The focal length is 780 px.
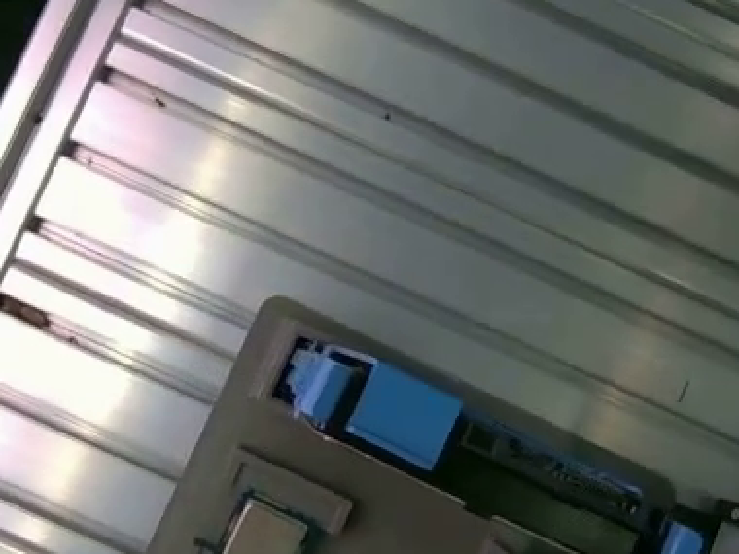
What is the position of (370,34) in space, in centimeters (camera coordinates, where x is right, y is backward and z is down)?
(0.0, -38.5, -11.9)

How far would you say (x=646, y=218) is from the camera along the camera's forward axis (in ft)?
1.310

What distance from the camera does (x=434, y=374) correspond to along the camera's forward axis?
0.374m

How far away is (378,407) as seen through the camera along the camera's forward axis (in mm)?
209

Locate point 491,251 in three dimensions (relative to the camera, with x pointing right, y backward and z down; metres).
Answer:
(0.058, -0.387, -0.012)

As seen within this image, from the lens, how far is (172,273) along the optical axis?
1.180 feet

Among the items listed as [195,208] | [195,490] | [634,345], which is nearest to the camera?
[195,490]

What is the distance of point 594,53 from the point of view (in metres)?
0.402

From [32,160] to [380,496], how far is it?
8.97 inches

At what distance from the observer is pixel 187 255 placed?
0.361 metres

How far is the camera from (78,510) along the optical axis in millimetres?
344

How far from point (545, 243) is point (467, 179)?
0.049 metres

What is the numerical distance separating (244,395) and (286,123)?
0.132 m

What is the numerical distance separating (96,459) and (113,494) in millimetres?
18

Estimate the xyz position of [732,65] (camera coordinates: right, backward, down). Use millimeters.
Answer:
(179, -412, -106)

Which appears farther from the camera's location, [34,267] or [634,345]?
[634,345]

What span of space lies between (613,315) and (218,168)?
205 millimetres

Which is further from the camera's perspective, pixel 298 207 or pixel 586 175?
pixel 586 175

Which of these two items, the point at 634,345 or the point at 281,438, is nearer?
the point at 281,438

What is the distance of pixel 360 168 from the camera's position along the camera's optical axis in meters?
0.379

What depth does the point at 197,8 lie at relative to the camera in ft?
1.218

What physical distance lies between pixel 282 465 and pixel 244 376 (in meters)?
0.045

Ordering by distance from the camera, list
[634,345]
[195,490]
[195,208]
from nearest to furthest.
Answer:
[195,490]
[195,208]
[634,345]
